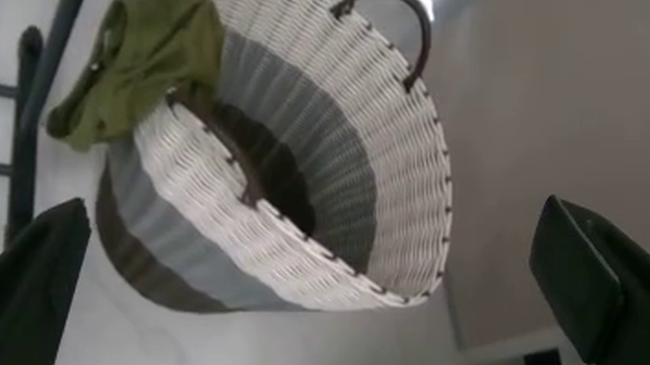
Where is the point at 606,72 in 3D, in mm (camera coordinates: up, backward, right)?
(208, -1208, 533)

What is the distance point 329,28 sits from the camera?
84.1 centimetres

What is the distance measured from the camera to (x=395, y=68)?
830 mm

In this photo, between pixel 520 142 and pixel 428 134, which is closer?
pixel 428 134

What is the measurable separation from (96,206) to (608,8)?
3.405 ft

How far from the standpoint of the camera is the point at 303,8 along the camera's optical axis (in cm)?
83.7

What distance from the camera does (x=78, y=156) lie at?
994 millimetres

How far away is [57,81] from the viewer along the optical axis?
1030 millimetres

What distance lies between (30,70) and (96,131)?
0.435m

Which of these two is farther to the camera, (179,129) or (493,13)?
(493,13)

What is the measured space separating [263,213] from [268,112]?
0.390m

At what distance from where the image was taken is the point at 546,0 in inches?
53.13

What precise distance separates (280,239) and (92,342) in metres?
0.436

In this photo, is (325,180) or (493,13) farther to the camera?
(493,13)

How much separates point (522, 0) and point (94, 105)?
1.081 metres

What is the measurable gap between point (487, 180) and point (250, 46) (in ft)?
2.207

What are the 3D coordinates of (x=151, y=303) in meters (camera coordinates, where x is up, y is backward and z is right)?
(-0.204, -0.968, -0.294)

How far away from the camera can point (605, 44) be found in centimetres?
122.4

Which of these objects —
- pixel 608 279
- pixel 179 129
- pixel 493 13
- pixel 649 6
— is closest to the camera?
pixel 608 279

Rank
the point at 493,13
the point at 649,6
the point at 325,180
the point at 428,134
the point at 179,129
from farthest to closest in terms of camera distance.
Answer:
the point at 493,13, the point at 649,6, the point at 325,180, the point at 428,134, the point at 179,129

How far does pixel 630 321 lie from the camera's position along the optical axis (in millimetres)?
170

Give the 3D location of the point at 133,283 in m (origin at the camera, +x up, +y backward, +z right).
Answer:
(-0.166, -0.946, -0.318)

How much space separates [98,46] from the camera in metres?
0.619
